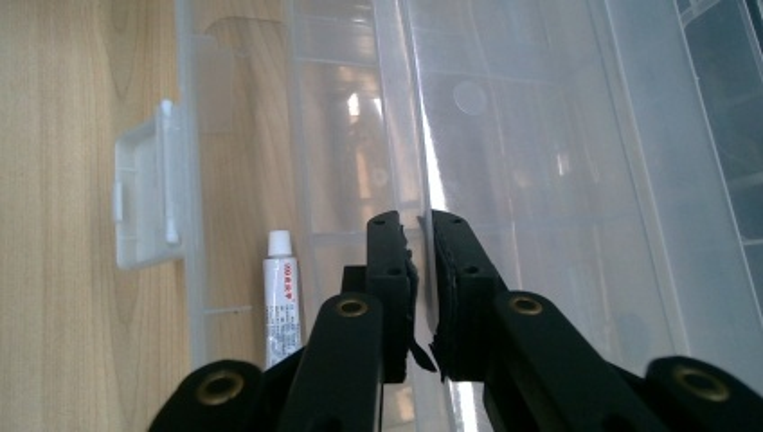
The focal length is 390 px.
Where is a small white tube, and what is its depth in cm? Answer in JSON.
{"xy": [281, 299], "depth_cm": 23.8}
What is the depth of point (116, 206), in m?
0.191
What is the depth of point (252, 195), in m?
0.266
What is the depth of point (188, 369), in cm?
23.0
